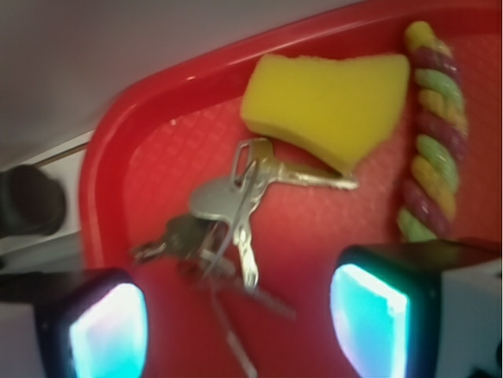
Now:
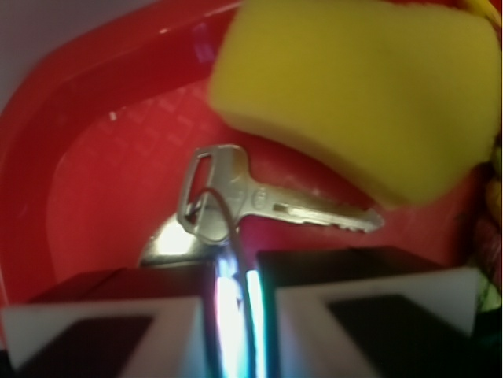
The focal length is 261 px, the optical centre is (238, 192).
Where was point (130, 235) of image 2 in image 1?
[183, 199]
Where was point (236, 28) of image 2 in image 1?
[256, 73]
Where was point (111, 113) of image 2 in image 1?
[172, 120]
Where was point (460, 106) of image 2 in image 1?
[373, 111]
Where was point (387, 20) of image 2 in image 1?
[334, 68]
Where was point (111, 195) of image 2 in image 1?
[171, 173]
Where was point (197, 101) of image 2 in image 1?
[229, 113]
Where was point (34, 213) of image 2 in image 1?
[116, 185]
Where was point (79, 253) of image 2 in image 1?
[147, 212]
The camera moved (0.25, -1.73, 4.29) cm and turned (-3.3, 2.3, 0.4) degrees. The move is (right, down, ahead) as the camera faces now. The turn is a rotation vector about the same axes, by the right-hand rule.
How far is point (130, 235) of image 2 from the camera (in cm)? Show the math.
Match in image 1: (183, 199)
Lens distortion: small
Without the rotation = (183, 199) rotated by (3.3, -2.3, -0.4) degrees = (172, 184)
Shift in y = 184 - 235 = -51 px
Pixels from centre = 184 - 192 = -8 px
Depth = (focal length * move down - pixels from centre * move ahead) / shift = (261 * (-1.73) - (-8) * 4.29) / (-51) = (-451.53 - (-34.32)) / (-51) = -417.21 / (-51) = 8.2 cm
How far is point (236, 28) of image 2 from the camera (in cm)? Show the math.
Match in image 1: (256, 73)
Lens distortion: too large to triangulate
Depth ≈ 4.8 cm
